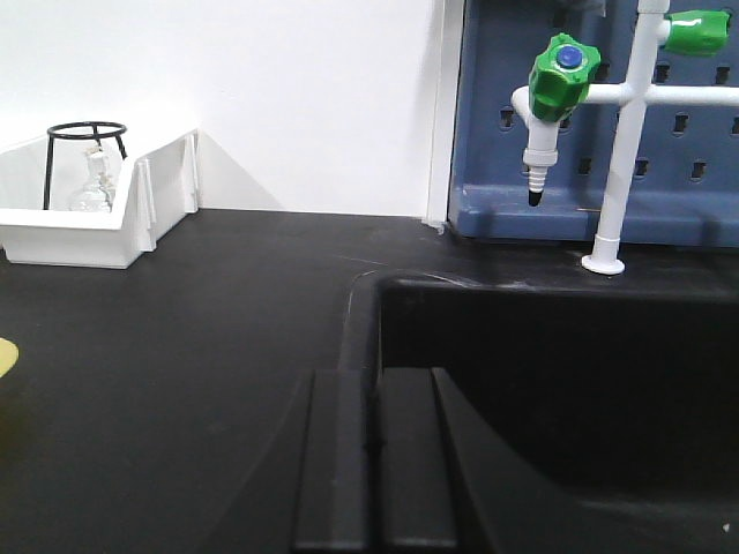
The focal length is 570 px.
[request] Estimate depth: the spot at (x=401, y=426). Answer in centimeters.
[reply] 9.8
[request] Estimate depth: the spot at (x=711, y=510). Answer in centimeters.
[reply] 63.2
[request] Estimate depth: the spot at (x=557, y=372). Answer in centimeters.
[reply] 62.6
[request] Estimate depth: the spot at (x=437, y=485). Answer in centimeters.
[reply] 8.5
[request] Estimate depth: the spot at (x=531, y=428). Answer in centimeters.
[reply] 65.9
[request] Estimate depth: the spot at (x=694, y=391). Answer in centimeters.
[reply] 62.7
